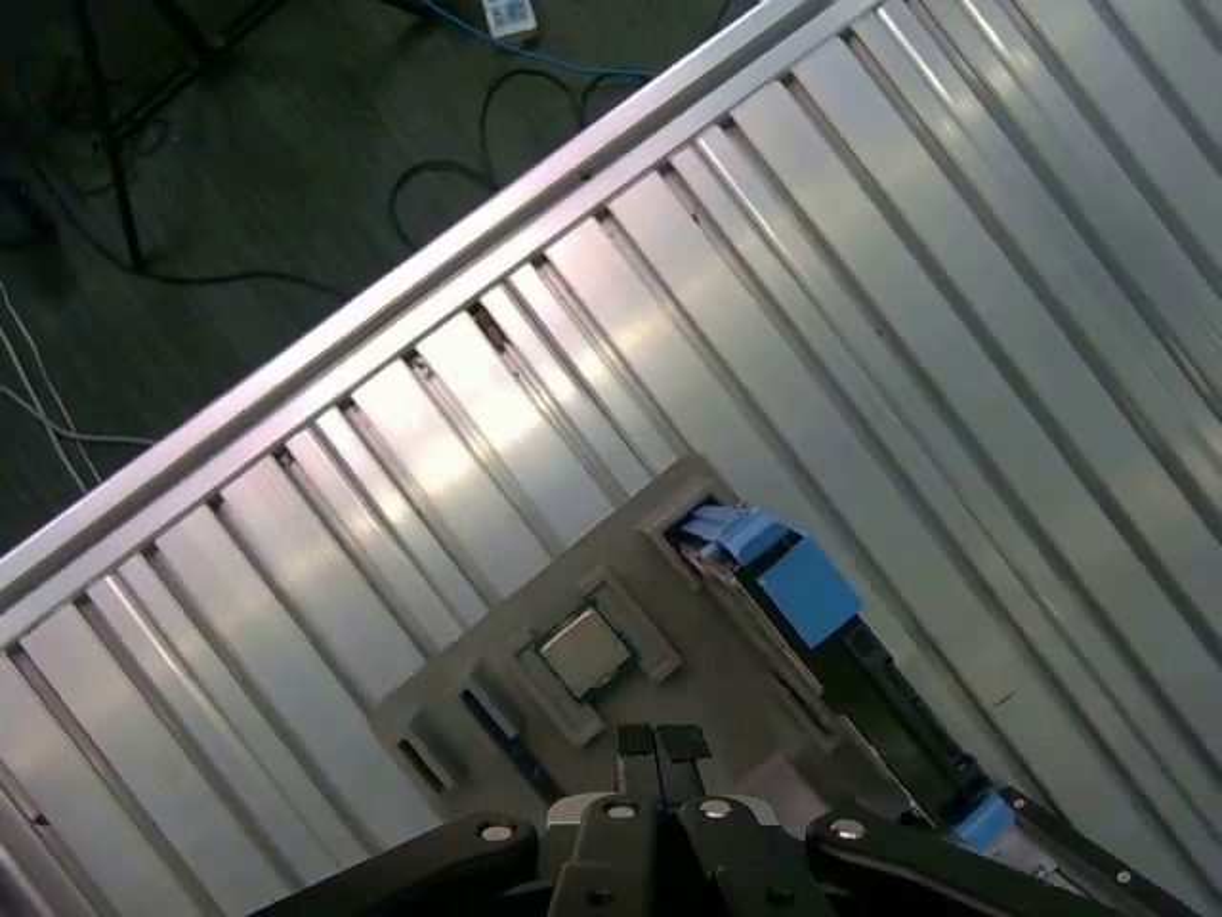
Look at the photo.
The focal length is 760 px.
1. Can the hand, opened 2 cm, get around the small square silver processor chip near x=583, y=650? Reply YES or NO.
NO
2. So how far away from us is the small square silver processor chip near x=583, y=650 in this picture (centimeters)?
approximately 35.4 cm
